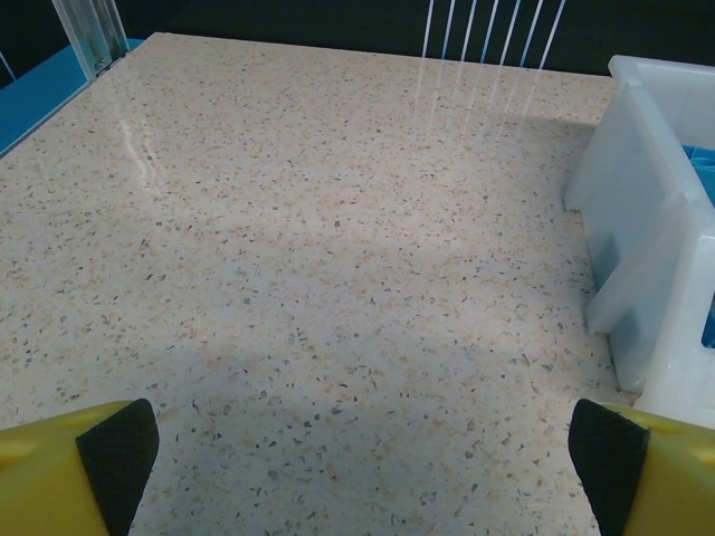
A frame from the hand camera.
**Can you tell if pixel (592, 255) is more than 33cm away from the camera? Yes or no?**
No

